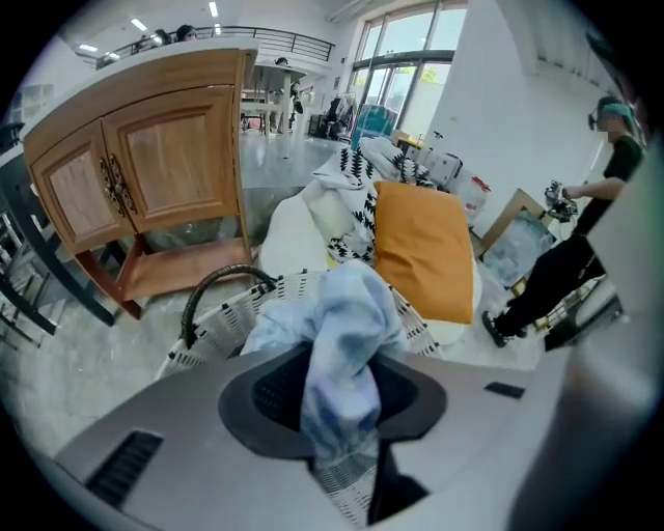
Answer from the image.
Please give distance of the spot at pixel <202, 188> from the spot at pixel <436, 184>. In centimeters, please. 256.8 cm
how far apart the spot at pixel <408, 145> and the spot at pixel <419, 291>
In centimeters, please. 299.9 cm
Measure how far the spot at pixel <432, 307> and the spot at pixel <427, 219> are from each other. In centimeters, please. 31.1 cm
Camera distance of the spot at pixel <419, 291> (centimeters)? 45.0 cm
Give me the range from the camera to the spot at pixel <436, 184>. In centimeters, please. 183.3 cm
